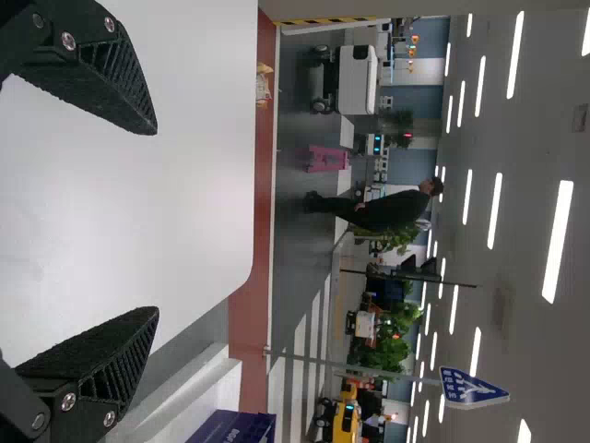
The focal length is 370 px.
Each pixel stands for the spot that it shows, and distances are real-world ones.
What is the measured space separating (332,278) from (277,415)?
3.054 meters

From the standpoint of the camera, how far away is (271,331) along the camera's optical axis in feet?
11.464

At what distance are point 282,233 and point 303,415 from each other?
330.5 cm

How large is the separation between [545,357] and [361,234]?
521.6 cm

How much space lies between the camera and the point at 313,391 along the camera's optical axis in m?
5.950

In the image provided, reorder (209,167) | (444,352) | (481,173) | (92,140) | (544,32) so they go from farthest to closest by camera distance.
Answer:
(444,352), (481,173), (544,32), (209,167), (92,140)

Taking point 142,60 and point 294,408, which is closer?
point 142,60

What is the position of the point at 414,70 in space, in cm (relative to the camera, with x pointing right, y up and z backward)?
(326.6, 423.0, -1025.3)

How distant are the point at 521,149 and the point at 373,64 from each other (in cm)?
257.0

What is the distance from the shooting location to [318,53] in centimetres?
420.6

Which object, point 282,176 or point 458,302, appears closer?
point 282,176

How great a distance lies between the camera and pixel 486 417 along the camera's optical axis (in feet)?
17.768

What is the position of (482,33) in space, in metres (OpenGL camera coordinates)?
(3.925, 3.985, -7.703)

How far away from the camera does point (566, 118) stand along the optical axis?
12.218ft

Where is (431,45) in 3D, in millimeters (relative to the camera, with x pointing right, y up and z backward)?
(3665, 4810, -9964)

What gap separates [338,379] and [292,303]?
15.556 feet

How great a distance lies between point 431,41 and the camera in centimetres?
992.8

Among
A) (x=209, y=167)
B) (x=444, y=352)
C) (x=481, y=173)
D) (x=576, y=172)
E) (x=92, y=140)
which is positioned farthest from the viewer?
(x=444, y=352)

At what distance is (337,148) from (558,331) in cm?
409.2

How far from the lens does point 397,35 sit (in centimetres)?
961.4

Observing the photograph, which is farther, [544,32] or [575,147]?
[544,32]

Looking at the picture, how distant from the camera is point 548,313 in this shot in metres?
3.728

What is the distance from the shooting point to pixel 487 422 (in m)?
5.350
